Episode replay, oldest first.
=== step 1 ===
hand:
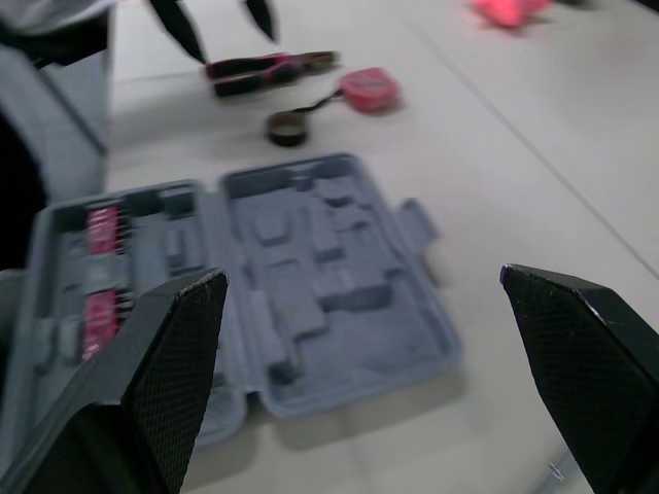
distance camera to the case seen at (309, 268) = 28.4 centimetres
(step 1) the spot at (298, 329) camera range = 25.1 centimetres
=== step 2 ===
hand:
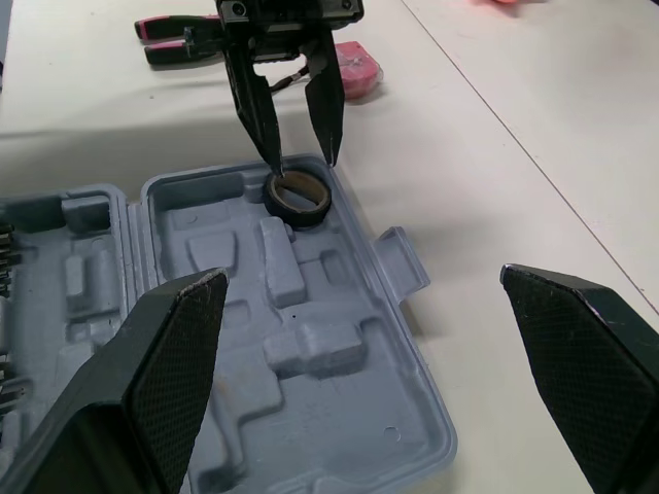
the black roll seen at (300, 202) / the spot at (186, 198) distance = 7.1 centimetres
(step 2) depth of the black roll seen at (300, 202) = 26.1 centimetres
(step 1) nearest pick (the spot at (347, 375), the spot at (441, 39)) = The spot at (347, 375)
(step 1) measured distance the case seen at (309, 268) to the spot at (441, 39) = 41.0 centimetres
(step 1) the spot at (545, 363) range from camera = 8.4 centimetres
